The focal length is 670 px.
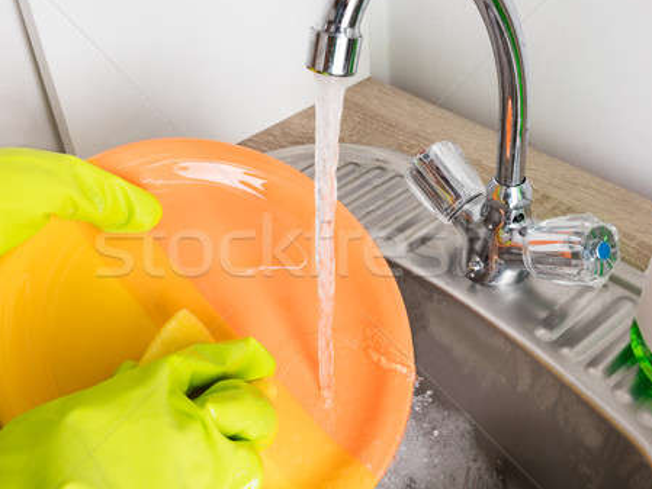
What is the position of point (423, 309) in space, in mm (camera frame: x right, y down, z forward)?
(90, 61, 626)

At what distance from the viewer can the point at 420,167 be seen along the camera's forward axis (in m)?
0.52

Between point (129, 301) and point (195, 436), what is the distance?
0.19 m

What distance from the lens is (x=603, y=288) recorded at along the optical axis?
57 cm

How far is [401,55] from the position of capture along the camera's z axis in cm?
81

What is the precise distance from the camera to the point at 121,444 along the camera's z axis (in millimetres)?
343

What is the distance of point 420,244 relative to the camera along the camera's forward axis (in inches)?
24.7

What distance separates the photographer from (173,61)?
677 millimetres

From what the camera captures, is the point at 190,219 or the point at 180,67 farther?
the point at 180,67

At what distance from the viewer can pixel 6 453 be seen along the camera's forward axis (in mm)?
345

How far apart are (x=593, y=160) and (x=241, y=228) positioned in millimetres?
370

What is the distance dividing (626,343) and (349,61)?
348 millimetres

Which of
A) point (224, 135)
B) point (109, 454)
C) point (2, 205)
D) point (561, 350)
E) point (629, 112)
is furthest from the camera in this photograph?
point (224, 135)

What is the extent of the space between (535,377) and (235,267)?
26cm

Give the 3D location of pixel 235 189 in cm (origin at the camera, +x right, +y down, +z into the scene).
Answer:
(-8, -5, 59)

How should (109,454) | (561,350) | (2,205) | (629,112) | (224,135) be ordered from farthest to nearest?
1. (224,135)
2. (629,112)
3. (561,350)
4. (2,205)
5. (109,454)

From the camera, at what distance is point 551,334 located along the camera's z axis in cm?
55

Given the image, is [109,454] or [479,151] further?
[479,151]

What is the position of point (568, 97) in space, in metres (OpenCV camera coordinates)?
(0.24, -0.15, 0.67)

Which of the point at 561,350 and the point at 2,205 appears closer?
the point at 2,205

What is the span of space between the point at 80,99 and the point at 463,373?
0.45 m

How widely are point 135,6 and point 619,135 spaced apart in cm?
48

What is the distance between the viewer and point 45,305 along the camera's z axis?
1.65ft
